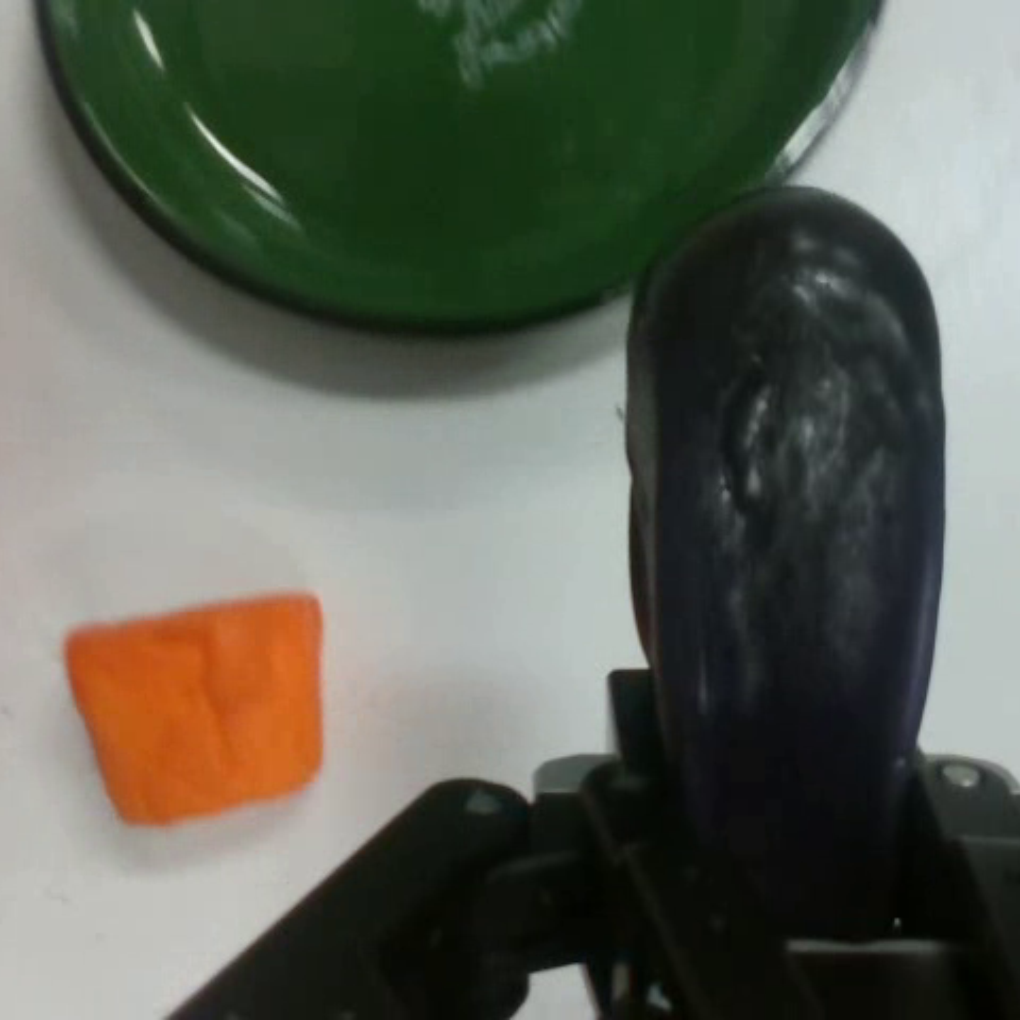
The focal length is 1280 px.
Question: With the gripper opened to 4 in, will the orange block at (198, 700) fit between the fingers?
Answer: Yep.

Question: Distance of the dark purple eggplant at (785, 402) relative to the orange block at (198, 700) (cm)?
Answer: ~20 cm

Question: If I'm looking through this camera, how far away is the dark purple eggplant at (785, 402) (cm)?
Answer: Somewhere near 13 cm.

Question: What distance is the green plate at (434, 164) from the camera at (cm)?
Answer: 33 cm, roughly.

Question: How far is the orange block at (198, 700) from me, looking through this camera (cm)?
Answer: 30 cm or so.

